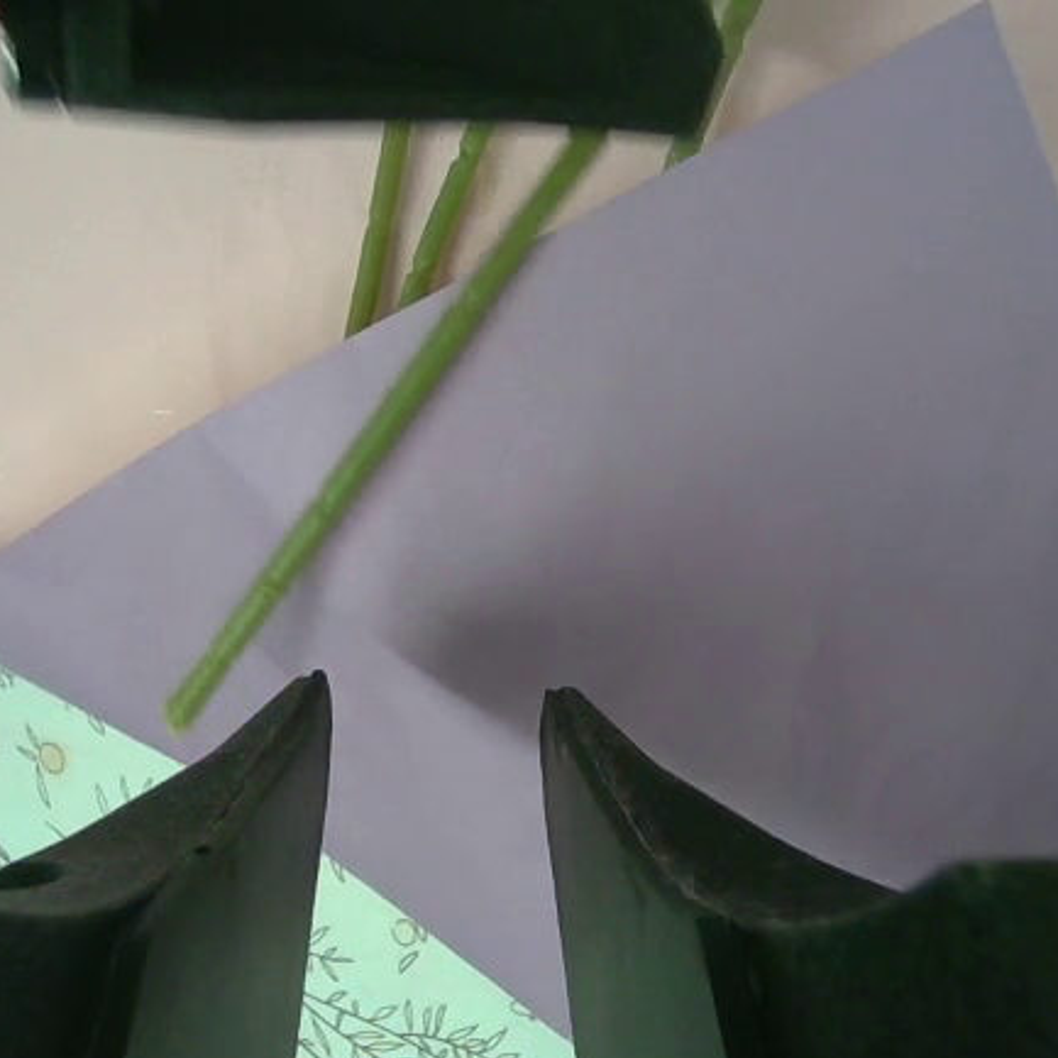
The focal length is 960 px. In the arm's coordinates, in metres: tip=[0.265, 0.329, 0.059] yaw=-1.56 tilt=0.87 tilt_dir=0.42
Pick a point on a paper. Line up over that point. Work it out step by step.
Paper: at (758, 489)
Where the gripper would land: (530, 663)
Error right in the picture ~ 0.041 m
Error up in the picture ~ 0.034 m
Picture right, in the arm's axes = (cos(yaw), sin(yaw)) = (cos(-1.56), sin(-1.56)) = (0.011, -1.000)
Picture up, in the arm's axes = (-sin(yaw), cos(yaw)) = (1.000, 0.011)
Move = error right * picture right + error up * picture up = 0.041 * (0.011, -1.000) + 0.034 * (1.000, 0.011) = (0.034, -0.041) m
Goal = tip + move = (0.265, 0.329) + (0.034, -0.041) = (0.299, 0.288) m
Length of the move = sqrt(0.034**2 + (-0.041)**2) = 0.053 m
Lined up to begin with (within 0.02 m)? 0.053 >= 0.02, so no
